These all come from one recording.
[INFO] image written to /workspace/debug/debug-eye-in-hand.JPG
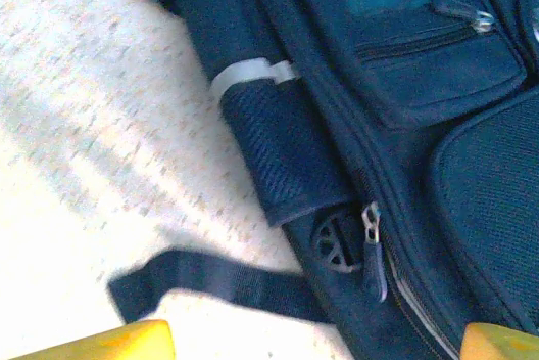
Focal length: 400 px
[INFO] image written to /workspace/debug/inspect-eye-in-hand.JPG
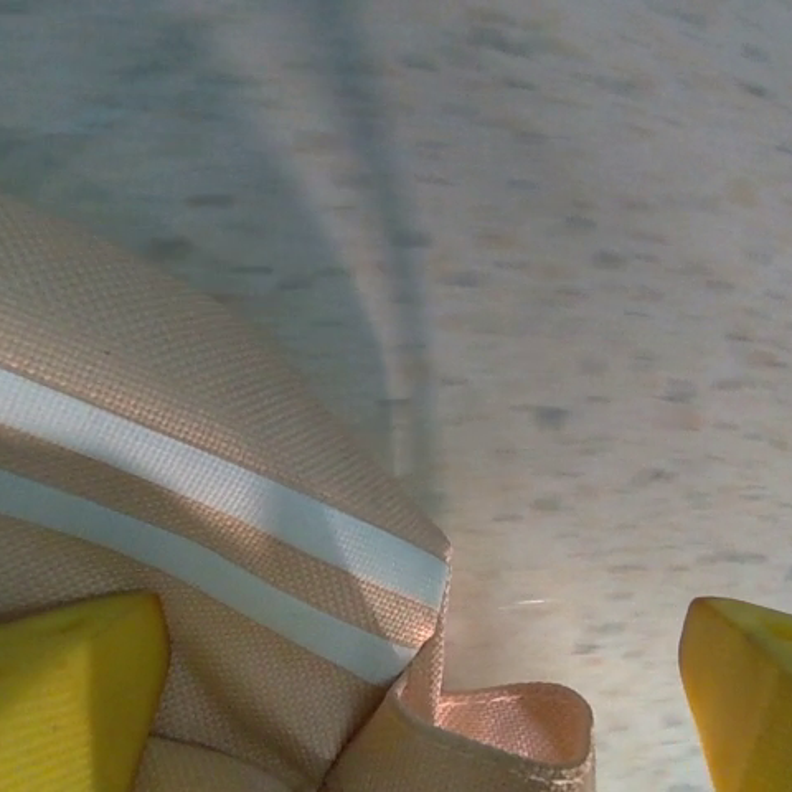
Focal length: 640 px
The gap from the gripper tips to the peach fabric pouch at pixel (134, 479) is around 45 millimetres.
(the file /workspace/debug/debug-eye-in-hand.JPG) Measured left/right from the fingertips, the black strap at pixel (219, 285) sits 54 millimetres left.
